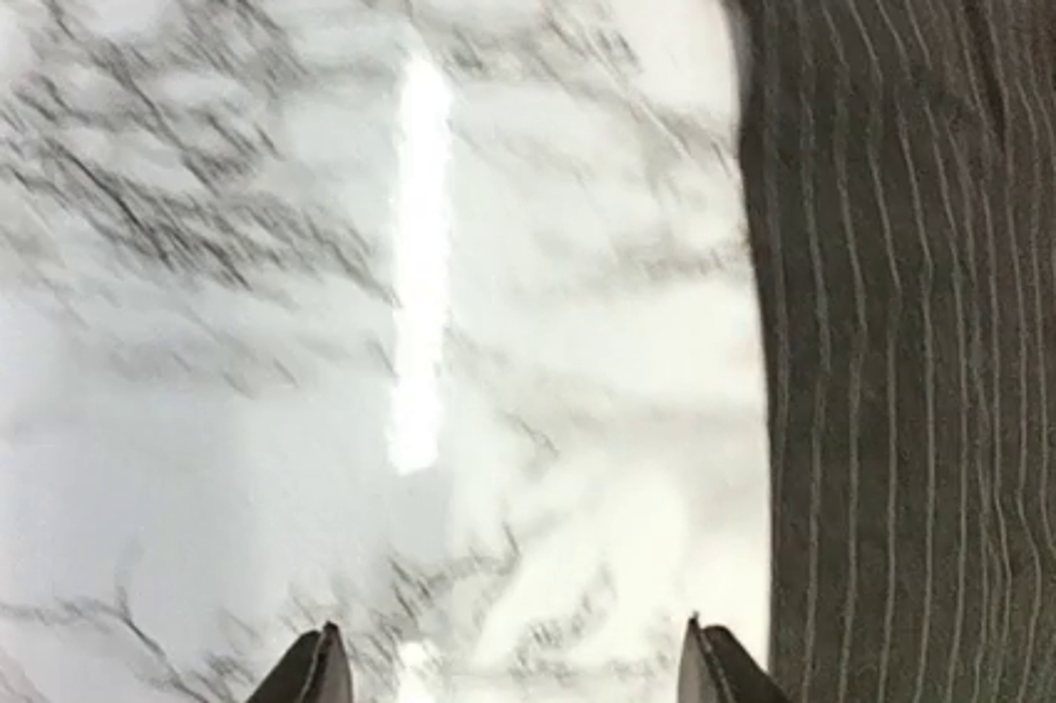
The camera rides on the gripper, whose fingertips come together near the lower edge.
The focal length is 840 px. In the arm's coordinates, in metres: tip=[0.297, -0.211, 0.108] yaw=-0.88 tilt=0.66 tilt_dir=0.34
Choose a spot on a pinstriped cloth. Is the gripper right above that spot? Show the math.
Pinstriped cloth: pixel (1019, 224)
Going straight down, the gripper lands at: (408, 539)
Offset right in the image ~ 0.202 m
Offset up in the image ~ 0.082 m
Image right, in the arm's axes = (cos(yaw), sin(yaw)) = (cos(-0.88), sin(-0.88)) = (0.637, -0.771)
Image up, in the arm's axes = (-sin(yaw), cos(yaw)) = (0.771, 0.637)
Move = offset right * image right + offset up * image up = 0.202 * (0.637, -0.771) + 0.082 * (0.771, 0.637) = (0.192, -0.104) m
Target = tip + move = (0.297, -0.211) + (0.192, -0.104) = (0.489, -0.315) m
Distance to move = sqrt(0.192**2 + (-0.104)**2) = 0.218 m
Lined up (within 0.02 m)? 0.218 >= 0.02, so no
